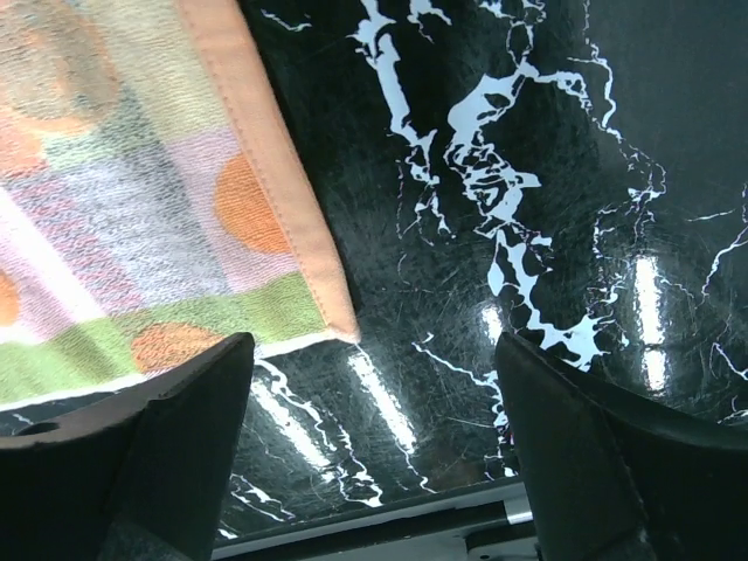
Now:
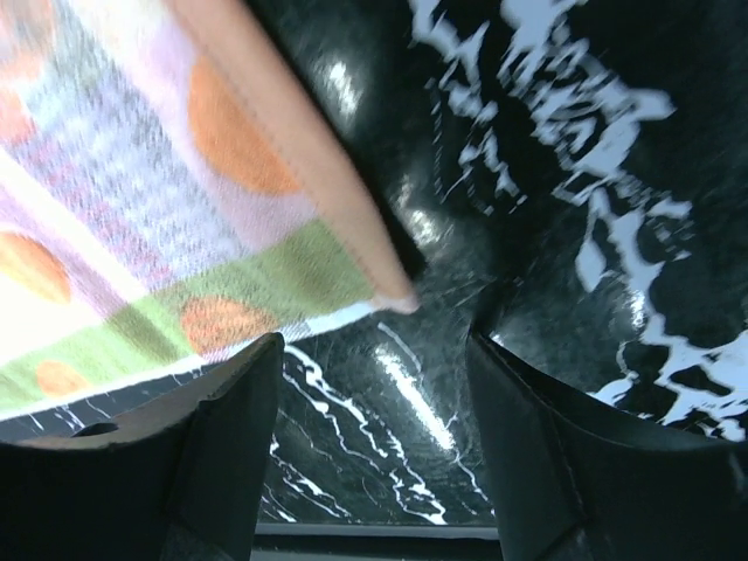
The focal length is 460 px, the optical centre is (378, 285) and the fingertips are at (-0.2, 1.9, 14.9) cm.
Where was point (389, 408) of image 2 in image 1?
[343, 404]
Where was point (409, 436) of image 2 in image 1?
[357, 427]
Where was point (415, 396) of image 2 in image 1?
[365, 391]
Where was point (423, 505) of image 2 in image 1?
[363, 491]
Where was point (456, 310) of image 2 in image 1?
[404, 316]
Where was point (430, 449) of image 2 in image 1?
[374, 436]
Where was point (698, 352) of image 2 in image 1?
[560, 332]
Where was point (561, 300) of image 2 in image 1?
[477, 304]
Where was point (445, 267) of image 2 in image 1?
[398, 285]
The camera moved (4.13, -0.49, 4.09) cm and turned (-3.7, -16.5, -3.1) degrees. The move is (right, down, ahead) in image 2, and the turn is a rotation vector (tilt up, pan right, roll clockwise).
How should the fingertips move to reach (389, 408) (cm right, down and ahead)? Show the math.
Same point in image 1: (343, 404)
Lens distortion: small
Corrected for the turn = (343, 404) rotated by (3.7, 16.5, 3.1) degrees = (471, 376)
Disparity in x = 471 − 389 = 82 px
Pixels from centre = 471 − 378 = 93 px
Depth = (focal length × move right − pixels from centre × move ahead) / disparity = (460 × 4.13 − 93 × 4.09) / 82 = (1899.8 − 380.37) / 82 = 1519.43 / 82 = 18.5 cm
Right of the camera = (x − centre x) × depth / focal length = (389 − 378) × 18.5 / 460 = 0.4 cm
Down from the camera = (y − centre y) × depth / focal length = (408 − 285) × 18.5 / 460 = 4.9 cm
From the fingertips = (right, down, depth) − fingertips = (0.4, 4.9, 18.5) − (-0.2, 1.9, 14.9) = (0.6, 3.0, 3.6) cm
Is that point where the fingertips would close? no
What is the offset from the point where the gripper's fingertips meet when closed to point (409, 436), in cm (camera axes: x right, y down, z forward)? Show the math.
Same point in image 1: (357, 427)
Lens distortion: small
Corrected for the turn = (357, 427) rotated by (3.7, 16.5, 3.1) degrees = (484, 400)
Disparity in x = 484 − 409 = 75 px
Pixels from centre = 484 − 378 = 106 px
Depth = (focal length × move right − pixels from centre × move ahead) / disparity = (460 × 4.13 − 106 × 4.09) / 75 = (1899.8 − 433.54) / 75 = 1466.26 / 75 = 19.6 cm
Right of the camera = (x − centre x) × depth / focal length = (409 − 378) × 19.6 / 460 = 1.3 cm
Down from the camera = (y − centre y) × depth / focal length = (436 − 285) × 19.6 / 460 = 6.4 cm
From the fingertips = (right, down, depth) − fingertips = (1.3, 6.4, 19.6) − (-0.2, 1.9, 14.9) = (1.5, 4.5, 4.7) cm
Is that point where the fingertips would close? no
